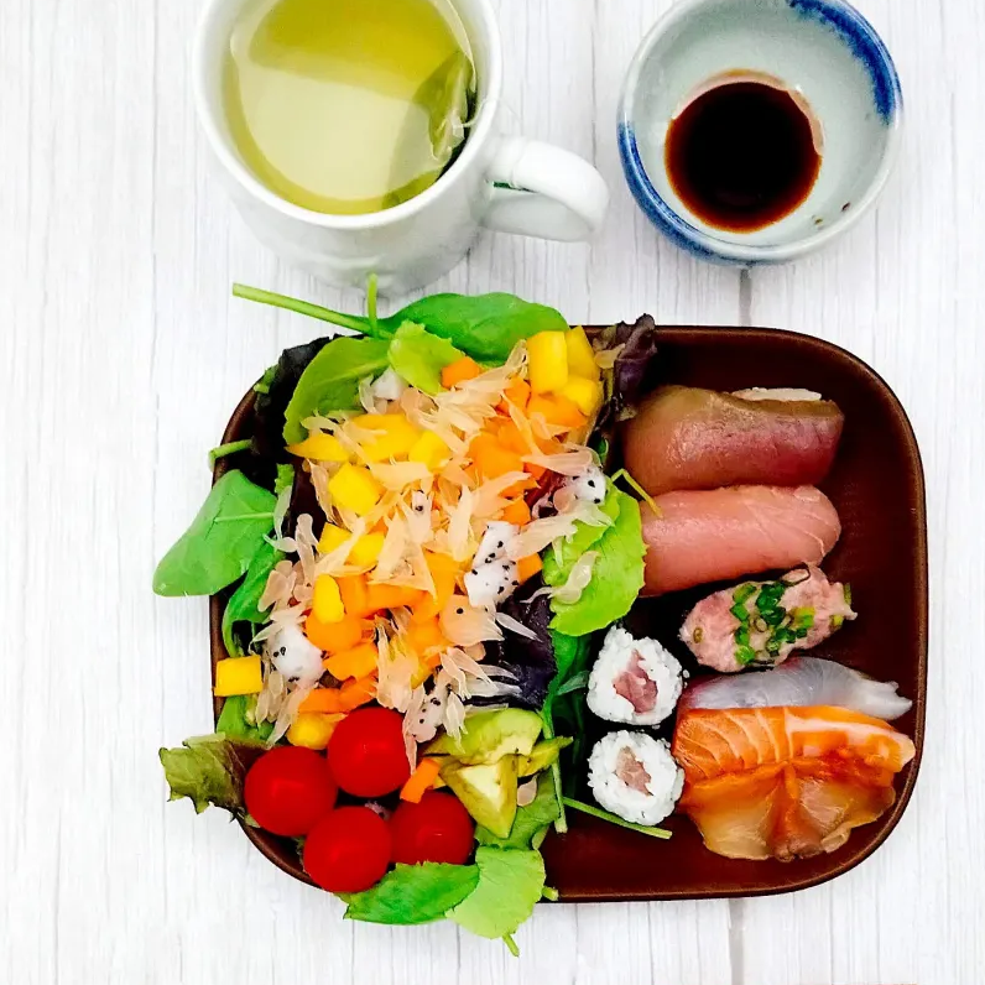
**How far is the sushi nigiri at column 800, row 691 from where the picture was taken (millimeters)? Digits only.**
563

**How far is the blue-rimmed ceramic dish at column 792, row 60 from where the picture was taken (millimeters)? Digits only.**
569

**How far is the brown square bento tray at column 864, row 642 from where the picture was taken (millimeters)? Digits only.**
563

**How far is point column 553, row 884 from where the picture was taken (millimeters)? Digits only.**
544

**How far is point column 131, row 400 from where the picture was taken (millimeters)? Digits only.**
584

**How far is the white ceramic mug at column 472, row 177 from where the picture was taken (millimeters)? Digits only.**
494

